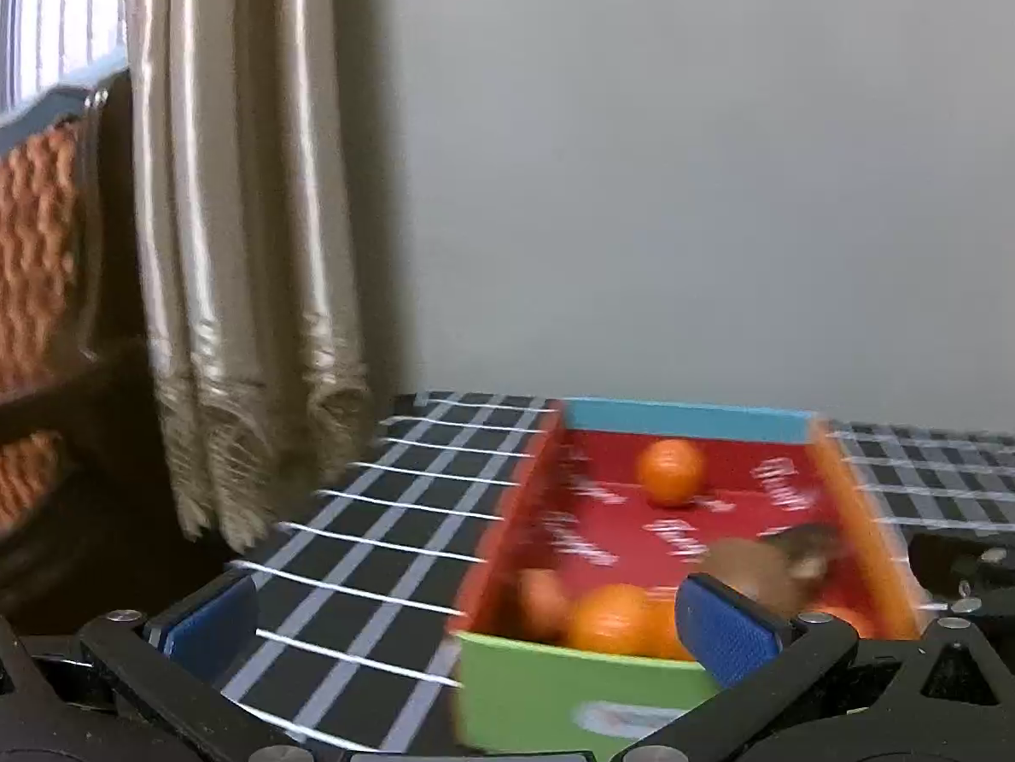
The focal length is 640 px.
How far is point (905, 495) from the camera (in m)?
0.365
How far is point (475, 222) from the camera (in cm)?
60.0
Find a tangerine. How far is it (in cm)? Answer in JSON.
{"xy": [671, 467], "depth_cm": 36.3}
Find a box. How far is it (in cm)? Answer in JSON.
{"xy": [576, 513], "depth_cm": 37.7}
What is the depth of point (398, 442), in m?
0.502
